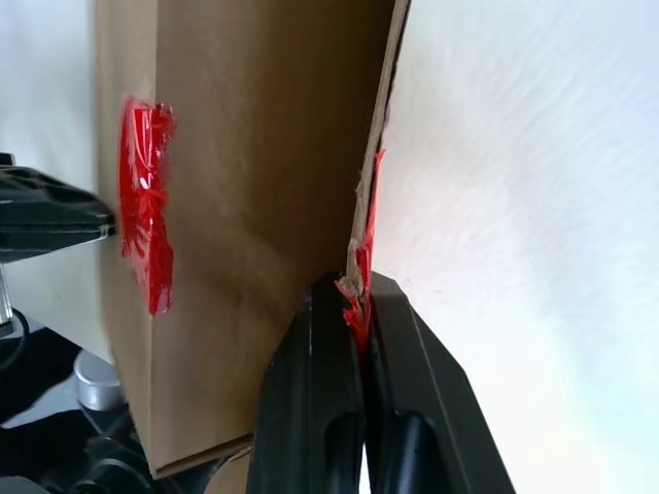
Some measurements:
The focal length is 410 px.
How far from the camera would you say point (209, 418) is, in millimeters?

100 millimeters

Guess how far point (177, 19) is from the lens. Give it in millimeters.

75 millimeters

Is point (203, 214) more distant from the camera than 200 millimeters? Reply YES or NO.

NO

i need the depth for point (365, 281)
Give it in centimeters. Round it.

7 centimeters

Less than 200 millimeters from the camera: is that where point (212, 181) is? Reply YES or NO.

YES

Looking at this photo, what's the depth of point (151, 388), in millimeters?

93 millimeters

